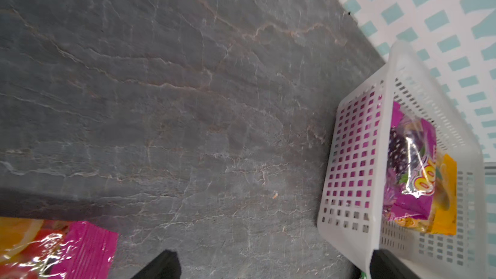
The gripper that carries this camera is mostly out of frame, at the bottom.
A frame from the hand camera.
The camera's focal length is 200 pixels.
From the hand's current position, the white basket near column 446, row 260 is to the right.
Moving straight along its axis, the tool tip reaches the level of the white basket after 7.0 in.
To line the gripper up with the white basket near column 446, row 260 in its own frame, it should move 12.4 in to the right and 9.7 in down.
